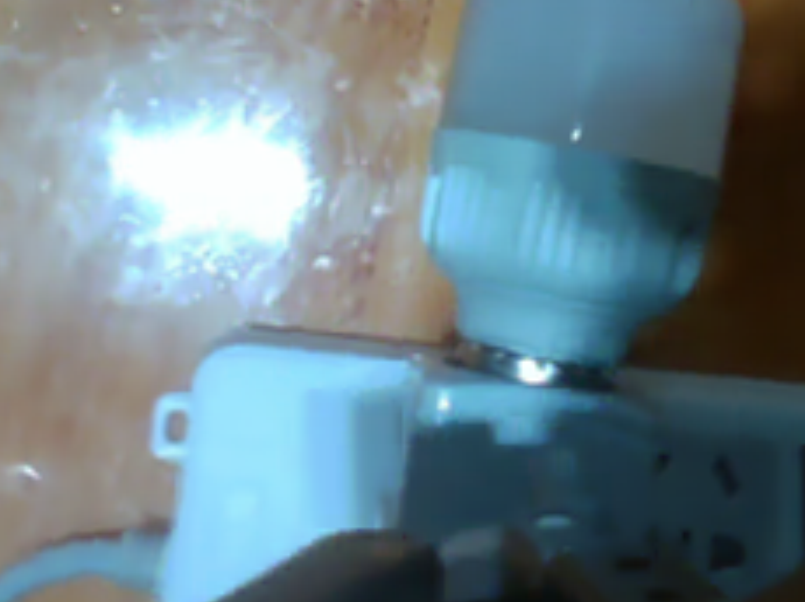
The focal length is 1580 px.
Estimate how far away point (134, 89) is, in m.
0.339
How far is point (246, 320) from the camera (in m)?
0.339
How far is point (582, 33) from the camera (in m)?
0.253
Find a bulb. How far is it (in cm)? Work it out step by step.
Pixel: (593, 71)
Edge pixels: (434, 140), (714, 187)
Apparent size = √((714 - 434)² + (187 - 140)²) = 284 px
True size ≈ 4.6 cm
Depth = focal length × true size / apparent size = 1580 × 4.6 / 284 = 25.6 cm
